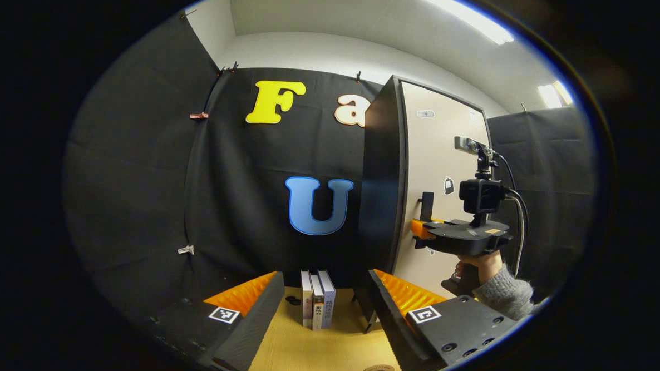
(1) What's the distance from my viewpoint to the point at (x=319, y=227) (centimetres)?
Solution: About 80.7 centimetres.
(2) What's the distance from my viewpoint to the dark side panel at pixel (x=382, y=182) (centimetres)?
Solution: About 49.9 centimetres.
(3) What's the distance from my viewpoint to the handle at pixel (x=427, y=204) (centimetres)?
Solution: About 36.0 centimetres.
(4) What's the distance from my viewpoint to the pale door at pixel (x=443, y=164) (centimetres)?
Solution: About 39.4 centimetres.
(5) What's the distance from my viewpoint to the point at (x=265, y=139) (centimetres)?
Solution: About 77.8 centimetres.
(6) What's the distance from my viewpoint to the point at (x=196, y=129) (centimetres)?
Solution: About 65.7 centimetres.
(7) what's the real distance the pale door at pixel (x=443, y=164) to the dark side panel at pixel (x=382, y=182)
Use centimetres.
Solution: About 18.4 centimetres.
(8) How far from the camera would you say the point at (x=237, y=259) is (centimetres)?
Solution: About 73.5 centimetres.
